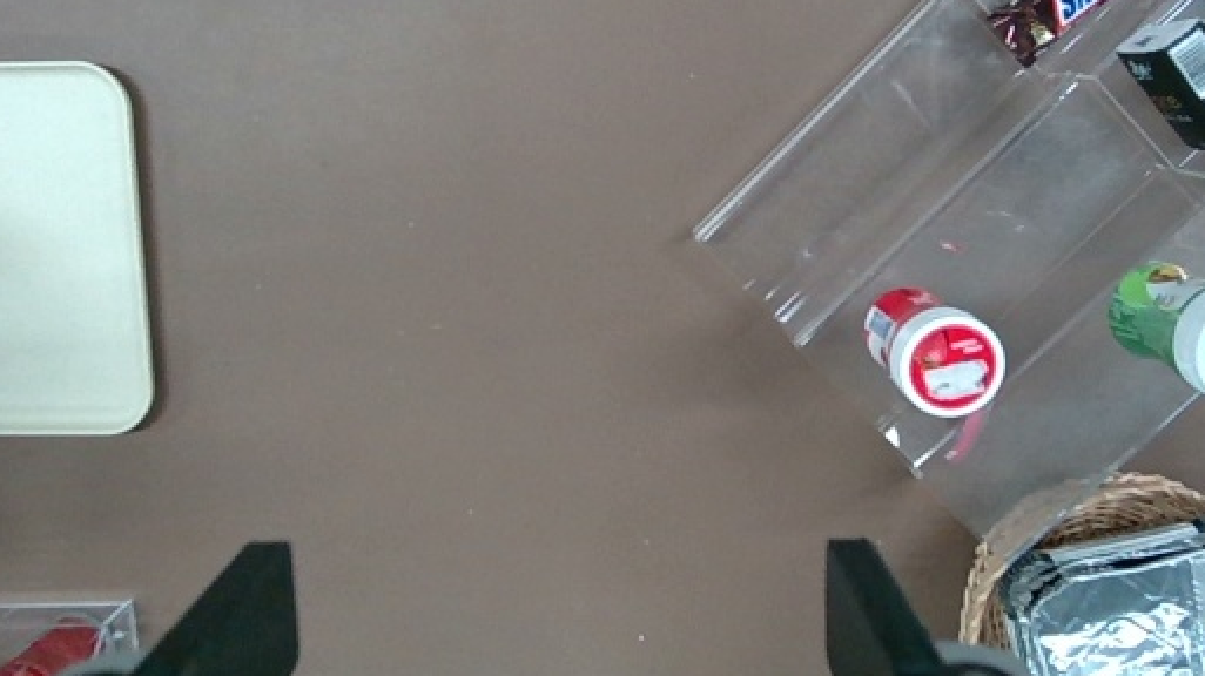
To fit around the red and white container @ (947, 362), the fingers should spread 5 cm.
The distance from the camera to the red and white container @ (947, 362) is 42 cm.
